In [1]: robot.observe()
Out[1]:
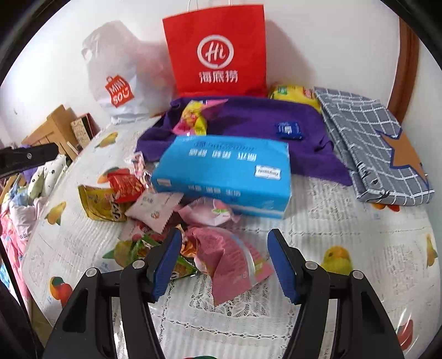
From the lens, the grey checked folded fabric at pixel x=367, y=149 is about twenty-two centimetres away.
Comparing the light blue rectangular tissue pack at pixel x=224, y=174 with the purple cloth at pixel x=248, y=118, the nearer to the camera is the light blue rectangular tissue pack.
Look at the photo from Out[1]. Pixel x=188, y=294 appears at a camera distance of fourteen centimetres.
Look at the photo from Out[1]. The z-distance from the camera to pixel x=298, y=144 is twenty-seven centimetres.
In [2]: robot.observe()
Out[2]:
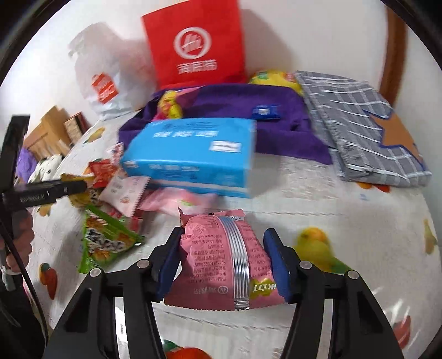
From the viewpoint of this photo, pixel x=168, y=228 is eighteen centimetres away.
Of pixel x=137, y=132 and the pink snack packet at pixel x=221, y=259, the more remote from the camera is pixel x=137, y=132.
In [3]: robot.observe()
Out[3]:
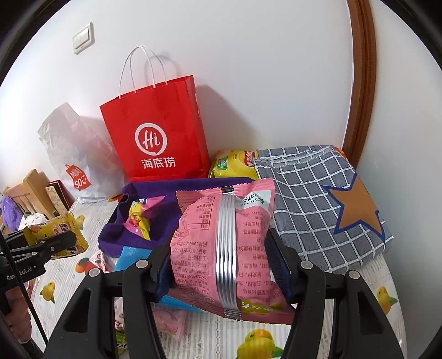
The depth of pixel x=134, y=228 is thirty-three centimetres.
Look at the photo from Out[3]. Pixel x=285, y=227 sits twenty-seven centimetres from the camera.
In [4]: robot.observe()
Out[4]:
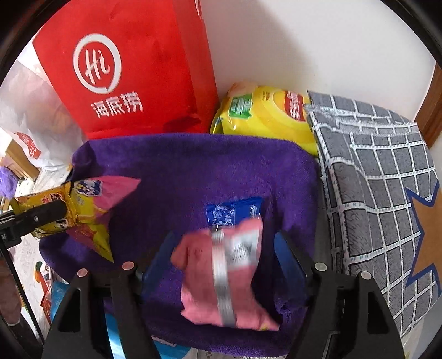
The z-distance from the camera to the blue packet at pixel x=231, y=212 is fifteen centimetres.
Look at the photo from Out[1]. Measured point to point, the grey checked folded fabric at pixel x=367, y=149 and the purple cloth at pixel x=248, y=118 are twenty-five centimetres apart.
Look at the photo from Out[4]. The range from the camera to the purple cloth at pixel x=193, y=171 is twenty centimetres.
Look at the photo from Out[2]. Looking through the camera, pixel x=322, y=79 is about thirty-one centimetres away.
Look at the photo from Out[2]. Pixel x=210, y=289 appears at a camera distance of eight centimetres.
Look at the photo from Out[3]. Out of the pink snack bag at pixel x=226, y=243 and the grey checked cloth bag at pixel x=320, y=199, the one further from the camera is the grey checked cloth bag.
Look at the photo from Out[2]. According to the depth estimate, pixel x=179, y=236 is ten centimetres from the camera.
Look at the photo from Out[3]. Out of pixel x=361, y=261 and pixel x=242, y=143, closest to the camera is pixel x=361, y=261.
